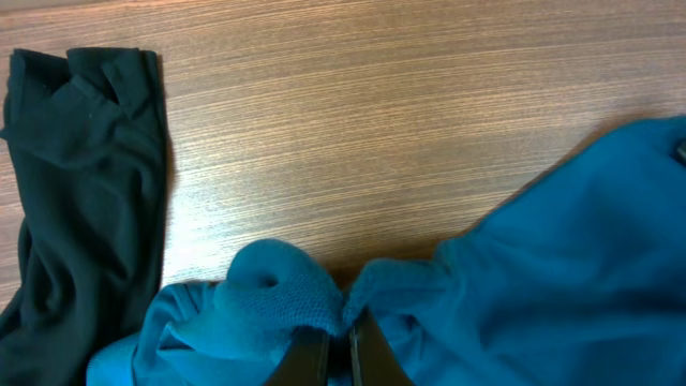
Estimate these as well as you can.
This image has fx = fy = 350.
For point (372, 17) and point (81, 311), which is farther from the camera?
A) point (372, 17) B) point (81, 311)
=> A
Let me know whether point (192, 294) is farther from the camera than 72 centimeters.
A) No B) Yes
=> A
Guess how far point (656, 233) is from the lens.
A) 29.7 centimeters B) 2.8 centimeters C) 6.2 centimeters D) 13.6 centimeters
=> A
